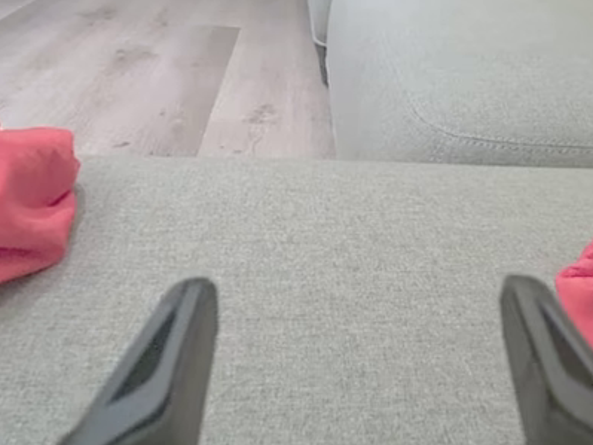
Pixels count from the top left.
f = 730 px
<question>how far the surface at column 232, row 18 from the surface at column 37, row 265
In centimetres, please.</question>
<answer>229.9</answer>
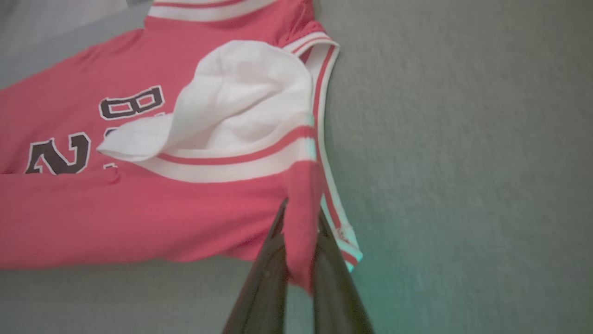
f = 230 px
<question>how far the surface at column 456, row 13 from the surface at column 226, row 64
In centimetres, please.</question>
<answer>18.1</answer>
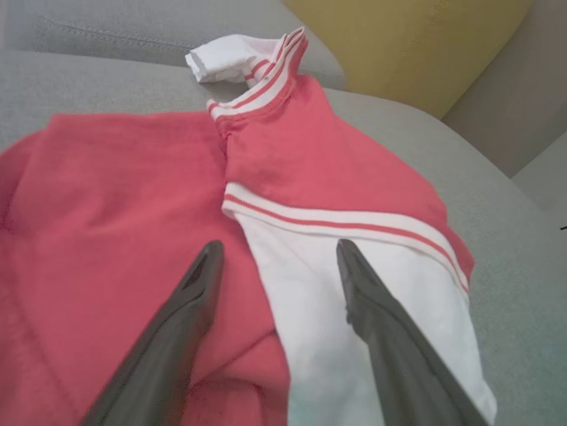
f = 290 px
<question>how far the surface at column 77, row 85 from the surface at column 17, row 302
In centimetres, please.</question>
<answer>16.1</answer>
